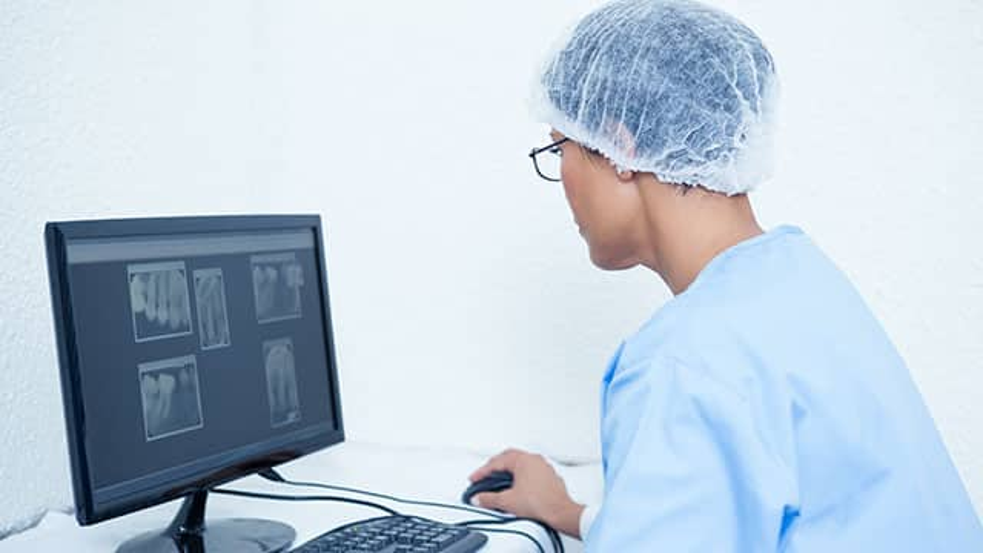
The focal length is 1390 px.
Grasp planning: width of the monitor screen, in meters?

approximately 0.39 metres

